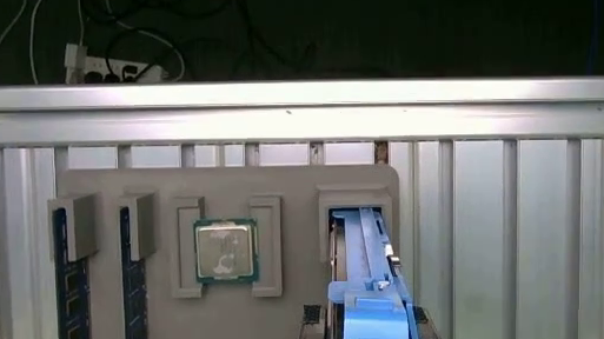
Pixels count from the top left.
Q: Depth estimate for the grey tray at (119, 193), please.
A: The depth is 277 millimetres.
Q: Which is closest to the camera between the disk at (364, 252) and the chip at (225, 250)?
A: The disk is closer to the camera.
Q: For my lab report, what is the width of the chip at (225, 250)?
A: Roughly 35 millimetres.
